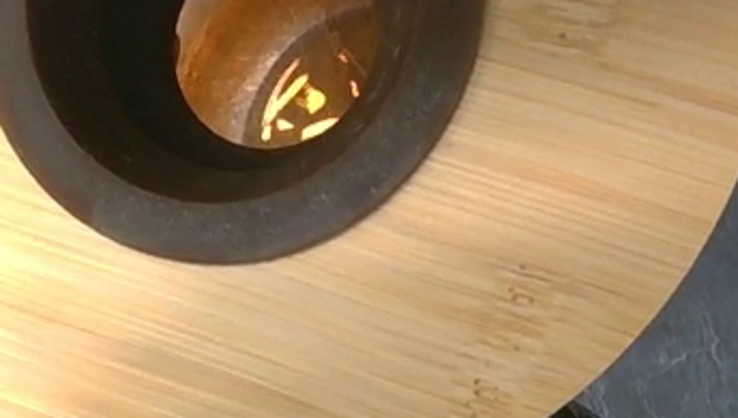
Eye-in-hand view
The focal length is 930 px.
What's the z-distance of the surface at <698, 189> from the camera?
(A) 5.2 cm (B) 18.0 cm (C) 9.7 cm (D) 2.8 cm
C
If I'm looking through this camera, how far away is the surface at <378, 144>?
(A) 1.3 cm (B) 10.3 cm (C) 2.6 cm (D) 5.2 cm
B
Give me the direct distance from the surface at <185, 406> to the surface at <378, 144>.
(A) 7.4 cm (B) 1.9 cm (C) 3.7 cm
C
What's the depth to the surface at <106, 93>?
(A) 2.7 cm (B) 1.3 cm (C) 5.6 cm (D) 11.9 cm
D
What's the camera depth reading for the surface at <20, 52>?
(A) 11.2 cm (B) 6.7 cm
A
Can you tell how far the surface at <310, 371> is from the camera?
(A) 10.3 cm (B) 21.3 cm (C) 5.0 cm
A
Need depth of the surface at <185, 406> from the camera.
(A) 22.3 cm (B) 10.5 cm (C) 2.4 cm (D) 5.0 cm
B
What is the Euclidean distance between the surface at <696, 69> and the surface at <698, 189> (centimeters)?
1.2 cm
